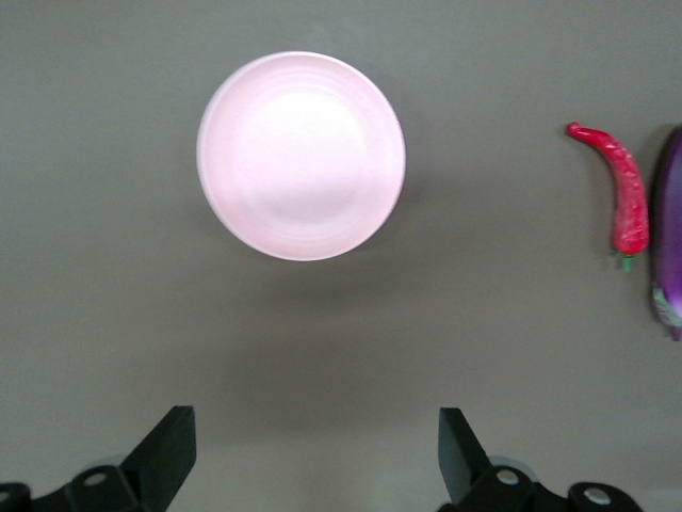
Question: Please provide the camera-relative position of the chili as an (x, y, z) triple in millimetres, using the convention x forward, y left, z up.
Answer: (430, -290, 73)

